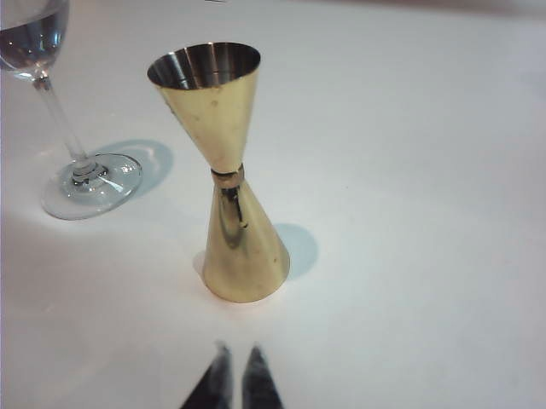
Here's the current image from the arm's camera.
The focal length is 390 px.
Question: What depth would a depth sensor at the camera report for the spot at (431, 300)? Answer in millimeters. Format: JSON
Answer: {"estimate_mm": 205}

Question: What depth would a depth sensor at the camera report for the spot at (327, 176)? Answer in millimeters. Format: JSON
Answer: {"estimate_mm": 285}

Question: What depth would a depth sensor at the camera report for the spot at (90, 105)? Answer in millimeters. Format: JSON
Answer: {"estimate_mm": 393}

Question: What depth would a depth sensor at the camera report for the spot at (188, 350)? Answer in millimeters. Format: JSON
Answer: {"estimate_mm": 194}

Question: What depth would a depth sensor at the camera report for the spot at (448, 339)? Answer in millimeters. Format: JSON
Answer: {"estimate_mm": 188}

Question: What depth would a depth sensor at the camera report for the spot at (476, 277)? Answer in millimeters. Format: JSON
Answer: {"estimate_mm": 213}

Question: How far away from the viewer does the spot at (33, 51) sit? Answer in millimeters. Format: JSON
Answer: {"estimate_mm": 211}

